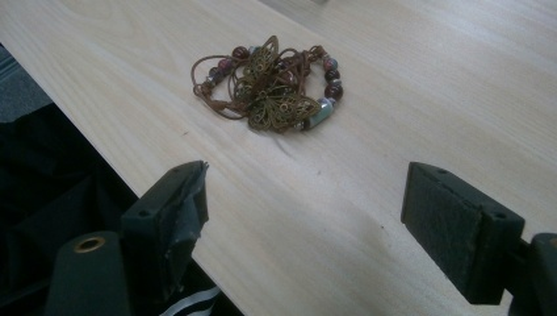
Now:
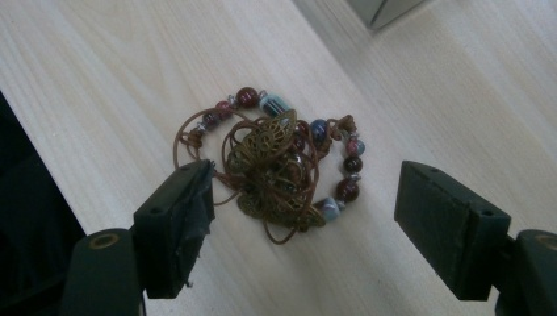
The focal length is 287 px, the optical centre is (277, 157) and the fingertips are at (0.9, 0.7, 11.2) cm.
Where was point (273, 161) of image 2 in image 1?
[268, 77]
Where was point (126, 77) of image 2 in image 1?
[147, 67]
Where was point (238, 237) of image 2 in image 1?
[254, 150]
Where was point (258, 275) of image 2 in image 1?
[277, 176]
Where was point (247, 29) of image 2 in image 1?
[231, 20]
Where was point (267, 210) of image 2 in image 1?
[273, 116]
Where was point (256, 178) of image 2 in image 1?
[258, 95]
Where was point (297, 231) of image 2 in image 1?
[301, 130]
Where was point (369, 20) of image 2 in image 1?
out of view
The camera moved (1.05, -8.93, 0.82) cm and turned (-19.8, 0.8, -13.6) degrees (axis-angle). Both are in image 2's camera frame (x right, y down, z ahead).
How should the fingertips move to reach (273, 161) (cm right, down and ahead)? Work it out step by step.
Match in image 1: (268, 77)
Lens distortion: small
Without the rotation = (268, 77) rotated by (19.8, -0.8, 13.6) degrees = (298, -46)
Shift in y = -46 − 161 = -207 px
Pixels from centre = -46 − 157 = -203 px
Depth = (focal length × move down − pixels from centre × move ahead) ÷ shift = (287 × (-8.93) − (-203) × 0.82) ÷ (-207) = (-2562.91 − (-166.46)) ÷ (-207) = -2396.45 ÷ (-207) = 11.6 cm
Right of the camera = (x − centre x) × depth ÷ focal length = (273 − 277) × 11.6 ÷ 287 = -0.2 cm
Down from the camera = (y − centre y) × depth ÷ focal length = (161 − 157) × 11.6 ÷ 287 = 0.2 cm
From the fingertips = (right, down, depth) − fingertips = (-0.2, 0.2, 11.6) − (0.9, 0.7, 11.2) = (-1.1, -0.5, 0.4) cm
Between the fingers? yes
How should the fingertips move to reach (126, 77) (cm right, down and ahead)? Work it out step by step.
Match in image 1: (147, 67)
Lens distortion: small
Without the rotation = (147, 67) rotated by (19.8, -0.8, 13.6) degrees = (157, -100)
Shift in y = -100 − 77 = -177 px
Pixels from centre = -100 − 157 = -257 px
Depth = (focal length × move down − pixels from centre × move ahead) ÷ shift = (287 × (-8.93) − (-257) × 0.82) ÷ (-177) = (-2562.91 − (-210.74)) ÷ (-177) = -2352.17 ÷ (-177) = 13.3 cm
Right of the camera = (x − centre x) × depth ÷ focal length = (126 − 277) × 13.3 ÷ 287 = -7.0 cm
Down from the camera = (y − centre y) × depth ÷ focal length = (77 − 157) × 13.3 ÷ 287 = -3.7 cm
From the fingertips = (right, down, depth) − fingertips = (-7.0, -3.7, 13.3) − (0.9, 0.7, 11.2) = (-7.9, -4.4, 2.1) cm
Between the fingers? no
